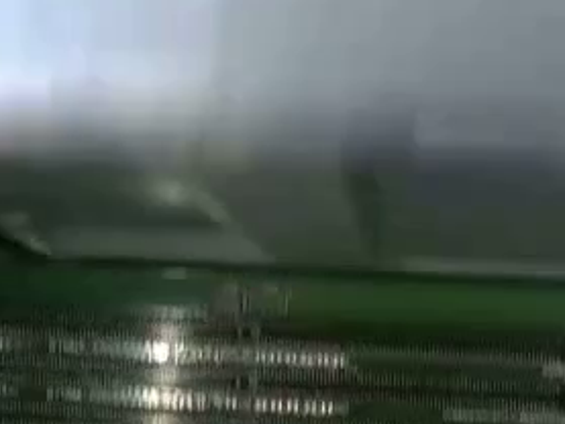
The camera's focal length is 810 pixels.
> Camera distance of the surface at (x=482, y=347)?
~16.8 centimetres.
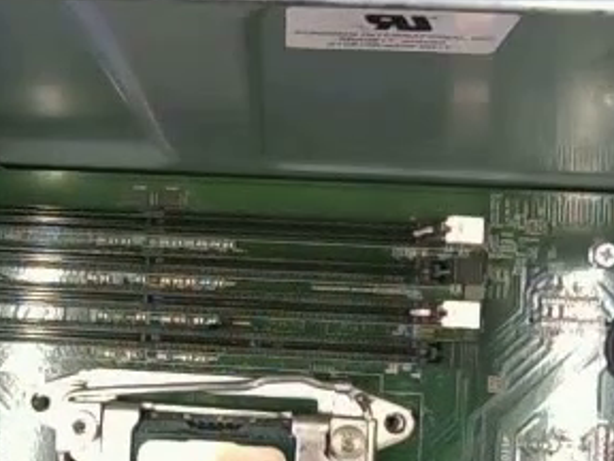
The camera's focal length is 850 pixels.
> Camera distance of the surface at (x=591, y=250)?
~23.3 centimetres.
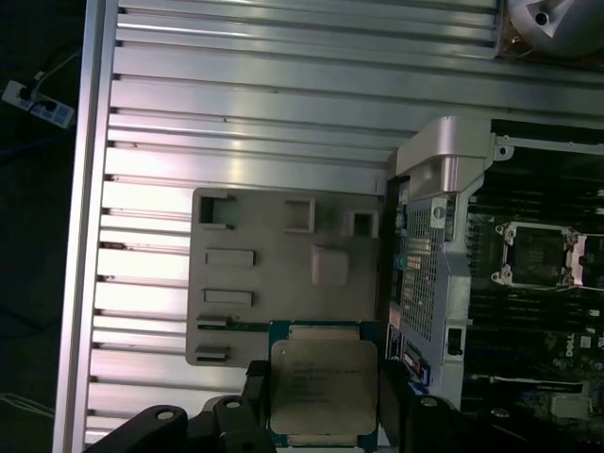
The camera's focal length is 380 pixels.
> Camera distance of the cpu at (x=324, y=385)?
~14.8 centimetres.
